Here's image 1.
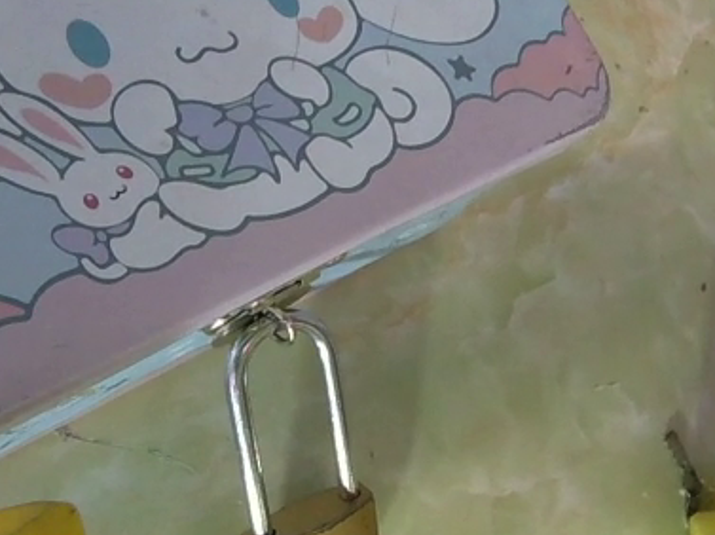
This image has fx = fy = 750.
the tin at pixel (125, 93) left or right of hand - left
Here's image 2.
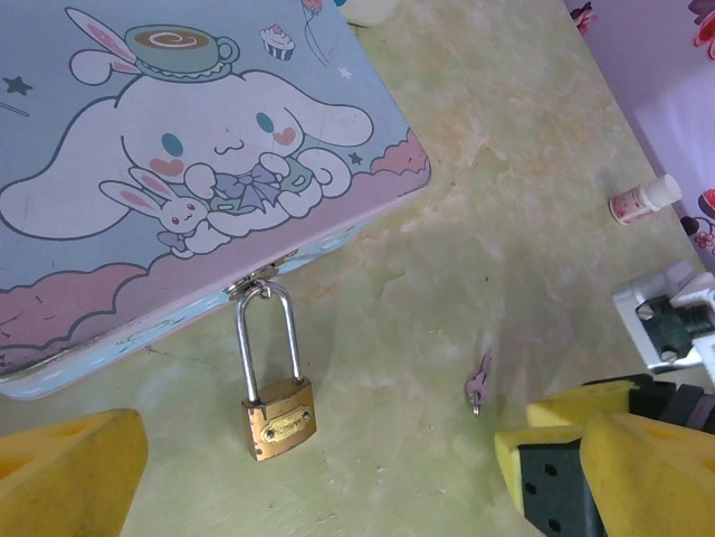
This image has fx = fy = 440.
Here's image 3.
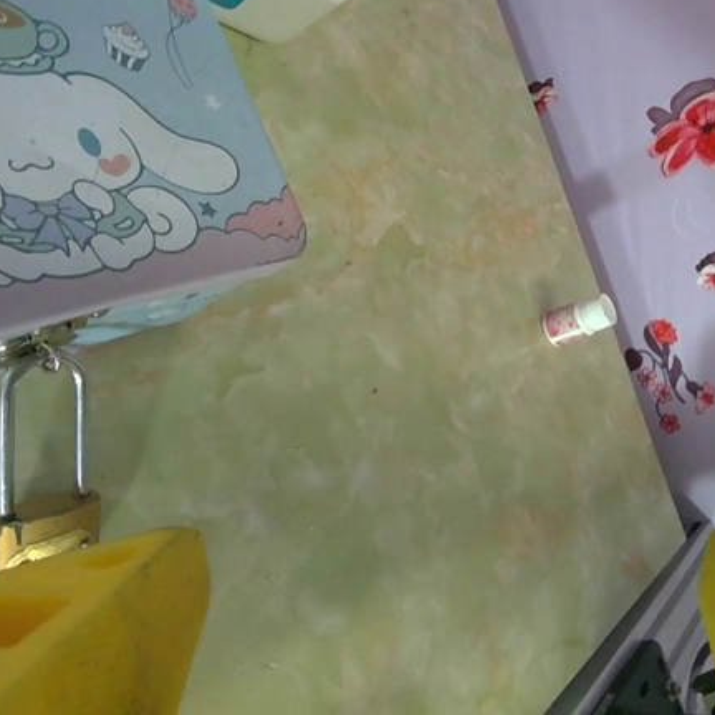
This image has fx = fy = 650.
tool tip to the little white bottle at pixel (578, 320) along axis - 363 mm
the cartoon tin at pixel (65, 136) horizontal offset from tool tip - 105 mm to the left
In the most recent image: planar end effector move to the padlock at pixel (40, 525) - 118 mm to the left and 70 mm down
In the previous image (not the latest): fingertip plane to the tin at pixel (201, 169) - 66 mm
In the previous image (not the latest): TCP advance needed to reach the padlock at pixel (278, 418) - 57 mm
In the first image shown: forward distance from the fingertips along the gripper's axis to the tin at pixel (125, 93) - 42 mm
